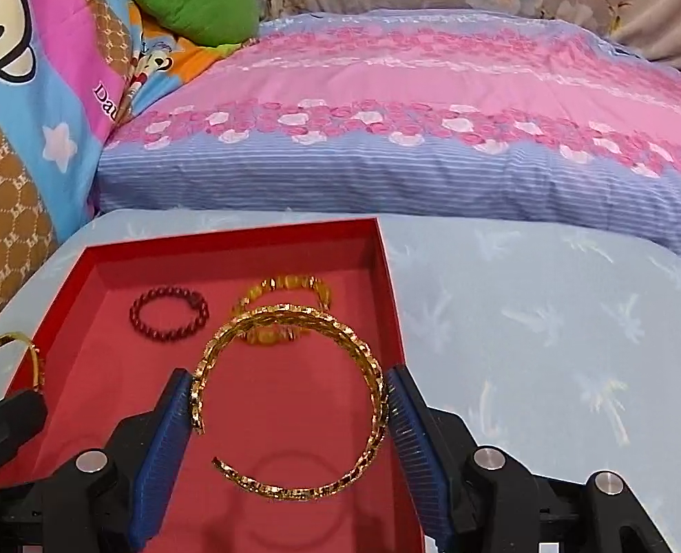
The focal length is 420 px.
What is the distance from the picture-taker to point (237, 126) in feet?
1.589

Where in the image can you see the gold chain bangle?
(362, 354)

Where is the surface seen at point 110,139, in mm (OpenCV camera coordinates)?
(-317, -193, 512)

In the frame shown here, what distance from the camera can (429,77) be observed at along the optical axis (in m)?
0.595

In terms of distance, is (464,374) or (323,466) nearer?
(323,466)

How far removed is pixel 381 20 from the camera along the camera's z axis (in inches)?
36.07

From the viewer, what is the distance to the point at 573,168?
37.9 centimetres

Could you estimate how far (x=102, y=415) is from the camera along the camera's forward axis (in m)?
0.243

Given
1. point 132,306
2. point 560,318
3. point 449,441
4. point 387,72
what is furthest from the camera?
point 387,72

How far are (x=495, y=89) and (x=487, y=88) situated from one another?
0.012 m

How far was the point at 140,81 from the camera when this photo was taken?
582mm

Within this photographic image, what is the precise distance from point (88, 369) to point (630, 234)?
516mm

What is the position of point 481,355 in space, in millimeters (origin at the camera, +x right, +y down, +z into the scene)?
(93, 52, 267)

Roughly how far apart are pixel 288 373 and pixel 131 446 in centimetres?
19.0

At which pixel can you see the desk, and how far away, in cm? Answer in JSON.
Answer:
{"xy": [562, 360], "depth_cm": 25.6}

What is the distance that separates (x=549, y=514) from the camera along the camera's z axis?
6.9cm

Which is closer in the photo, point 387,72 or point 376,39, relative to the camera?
point 387,72

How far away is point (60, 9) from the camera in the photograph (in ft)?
1.292

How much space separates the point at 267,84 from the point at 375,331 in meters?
0.471
